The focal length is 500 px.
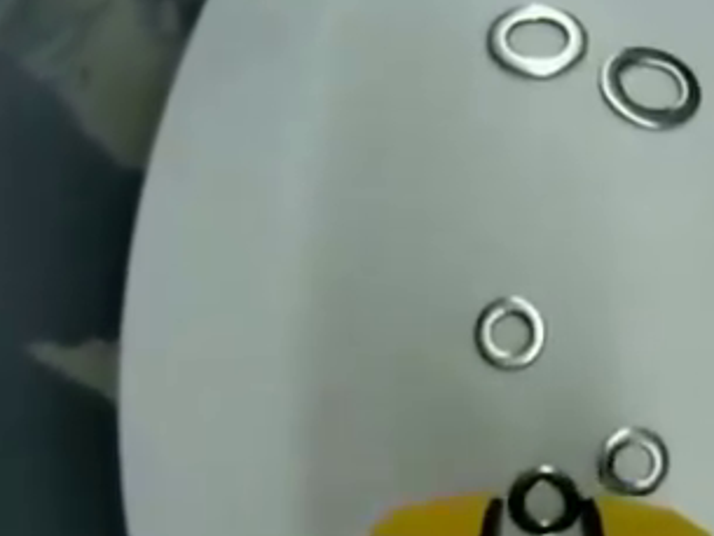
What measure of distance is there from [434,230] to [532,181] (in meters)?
0.032

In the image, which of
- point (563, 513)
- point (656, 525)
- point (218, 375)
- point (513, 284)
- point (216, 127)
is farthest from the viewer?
point (216, 127)

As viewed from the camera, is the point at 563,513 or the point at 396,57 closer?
the point at 563,513

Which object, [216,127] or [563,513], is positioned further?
[216,127]

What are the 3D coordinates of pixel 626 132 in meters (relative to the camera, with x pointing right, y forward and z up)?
(0.080, 0.132, 0.043)

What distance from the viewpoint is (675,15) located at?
14.0 centimetres

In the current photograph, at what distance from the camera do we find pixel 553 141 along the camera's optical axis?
0.456ft

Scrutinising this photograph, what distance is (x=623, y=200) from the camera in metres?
0.126

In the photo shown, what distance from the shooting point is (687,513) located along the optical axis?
0.096 meters

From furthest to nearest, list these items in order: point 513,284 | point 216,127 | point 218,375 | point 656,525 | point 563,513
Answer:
point 216,127 → point 218,375 → point 513,284 → point 563,513 → point 656,525

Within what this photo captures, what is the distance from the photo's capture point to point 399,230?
0.480 ft

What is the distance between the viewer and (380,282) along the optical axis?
14.3 centimetres

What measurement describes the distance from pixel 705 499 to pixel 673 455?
1.6 cm

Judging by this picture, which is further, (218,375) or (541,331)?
(218,375)

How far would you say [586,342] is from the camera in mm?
119

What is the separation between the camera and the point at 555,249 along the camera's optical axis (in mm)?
129

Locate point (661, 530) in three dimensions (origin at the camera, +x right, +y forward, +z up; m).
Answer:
(0.055, 0.074, -0.053)

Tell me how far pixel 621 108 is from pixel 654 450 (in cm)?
10.5

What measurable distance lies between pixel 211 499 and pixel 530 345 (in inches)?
4.32

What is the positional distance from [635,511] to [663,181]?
9.5 centimetres

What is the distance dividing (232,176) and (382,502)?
0.118 m

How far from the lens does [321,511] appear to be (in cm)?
13.0

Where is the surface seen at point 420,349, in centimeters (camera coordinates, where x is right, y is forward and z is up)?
(1.7, 13.3, -2.2)
